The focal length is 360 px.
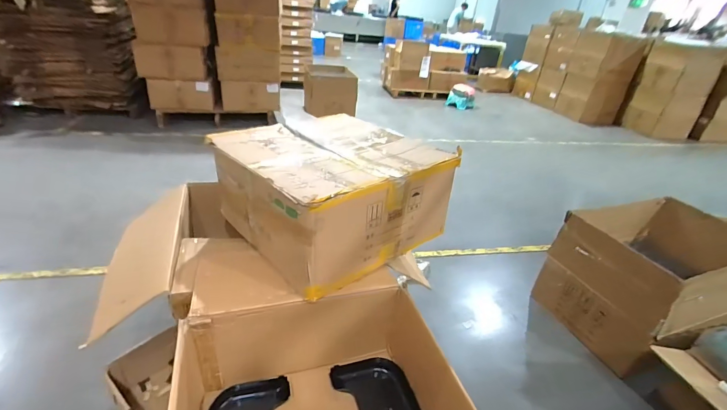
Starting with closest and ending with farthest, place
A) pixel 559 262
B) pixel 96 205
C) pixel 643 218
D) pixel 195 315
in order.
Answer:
pixel 195 315 → pixel 559 262 → pixel 643 218 → pixel 96 205

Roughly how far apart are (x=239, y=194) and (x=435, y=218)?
557 millimetres

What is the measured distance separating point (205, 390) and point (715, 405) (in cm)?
131.1

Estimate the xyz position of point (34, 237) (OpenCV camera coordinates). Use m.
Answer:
(-1.708, 0.167, 1.859)

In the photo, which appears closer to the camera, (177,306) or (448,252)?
(177,306)

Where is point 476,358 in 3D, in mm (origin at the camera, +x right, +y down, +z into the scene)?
(414, 563, 1316)

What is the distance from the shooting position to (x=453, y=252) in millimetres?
1929

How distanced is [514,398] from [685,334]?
62.8 cm

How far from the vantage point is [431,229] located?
106.7 centimetres

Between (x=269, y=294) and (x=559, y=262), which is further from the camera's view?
(x=559, y=262)

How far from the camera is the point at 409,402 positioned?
89.7 cm

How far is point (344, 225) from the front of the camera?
0.824 metres

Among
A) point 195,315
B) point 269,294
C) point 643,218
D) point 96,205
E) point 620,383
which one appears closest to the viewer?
point 195,315

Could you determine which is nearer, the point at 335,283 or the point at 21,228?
the point at 335,283

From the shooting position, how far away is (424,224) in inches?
40.80

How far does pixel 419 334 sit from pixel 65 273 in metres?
1.659

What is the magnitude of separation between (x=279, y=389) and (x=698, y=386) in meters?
1.116

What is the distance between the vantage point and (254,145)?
1.030 meters

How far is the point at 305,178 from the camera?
0.854 metres

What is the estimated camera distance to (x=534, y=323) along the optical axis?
1.498m

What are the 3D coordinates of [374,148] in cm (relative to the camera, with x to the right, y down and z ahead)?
(3.3, -17.1, 109.1)

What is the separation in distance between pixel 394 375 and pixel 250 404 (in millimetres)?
362

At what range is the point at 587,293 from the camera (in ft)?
4.733
